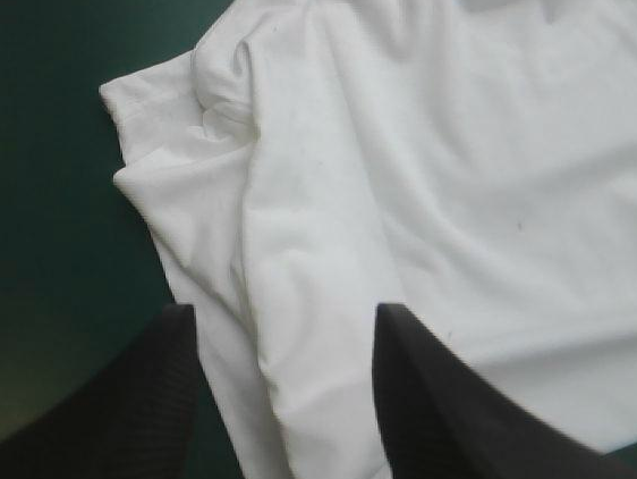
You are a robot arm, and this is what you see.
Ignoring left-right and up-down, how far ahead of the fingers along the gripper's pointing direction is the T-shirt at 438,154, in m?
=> 0.205 m
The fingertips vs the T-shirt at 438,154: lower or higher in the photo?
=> lower
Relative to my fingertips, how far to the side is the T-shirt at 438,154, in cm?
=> 8.8 cm to the right
